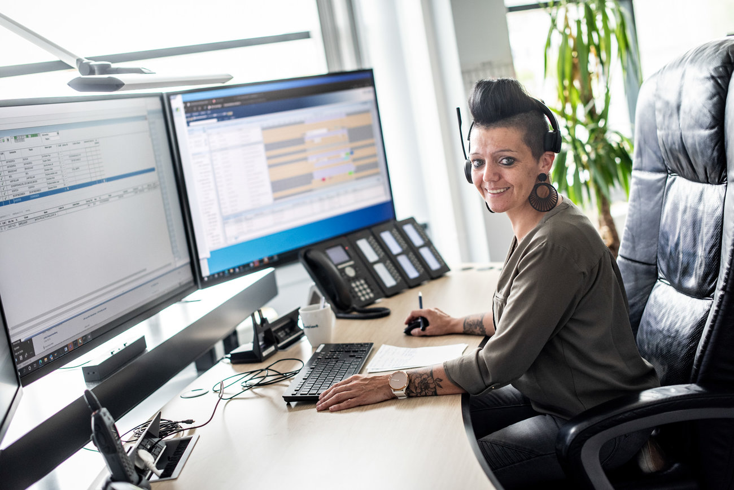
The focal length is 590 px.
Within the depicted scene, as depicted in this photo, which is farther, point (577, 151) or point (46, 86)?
point (577, 151)

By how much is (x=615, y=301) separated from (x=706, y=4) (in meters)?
3.64

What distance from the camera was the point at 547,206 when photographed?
126cm

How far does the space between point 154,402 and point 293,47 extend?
77.2 inches

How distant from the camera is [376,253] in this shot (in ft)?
6.51

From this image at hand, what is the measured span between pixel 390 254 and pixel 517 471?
3.14 ft

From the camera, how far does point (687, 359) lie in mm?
1188

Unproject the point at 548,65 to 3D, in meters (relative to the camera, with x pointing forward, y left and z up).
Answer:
(3.08, -0.95, 0.93)

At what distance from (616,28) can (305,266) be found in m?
2.25

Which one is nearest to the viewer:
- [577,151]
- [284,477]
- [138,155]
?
[284,477]

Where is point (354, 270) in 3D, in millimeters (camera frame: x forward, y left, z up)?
(1893, 39, -80)

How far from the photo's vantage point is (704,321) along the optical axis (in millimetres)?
1167

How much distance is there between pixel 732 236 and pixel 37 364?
126cm

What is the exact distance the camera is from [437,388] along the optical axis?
3.91 ft

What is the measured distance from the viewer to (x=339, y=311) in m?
1.80

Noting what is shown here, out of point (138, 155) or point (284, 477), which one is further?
point (138, 155)

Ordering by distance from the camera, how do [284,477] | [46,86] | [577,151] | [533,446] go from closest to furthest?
[284,477]
[533,446]
[46,86]
[577,151]

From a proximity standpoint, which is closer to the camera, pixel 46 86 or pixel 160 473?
pixel 160 473

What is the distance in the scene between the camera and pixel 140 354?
4.24 ft

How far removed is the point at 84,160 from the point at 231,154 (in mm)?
520

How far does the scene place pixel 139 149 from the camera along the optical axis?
1402mm

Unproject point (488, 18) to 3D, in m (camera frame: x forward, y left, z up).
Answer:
(2.92, -0.60, 1.11)

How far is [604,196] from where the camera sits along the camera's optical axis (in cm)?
309
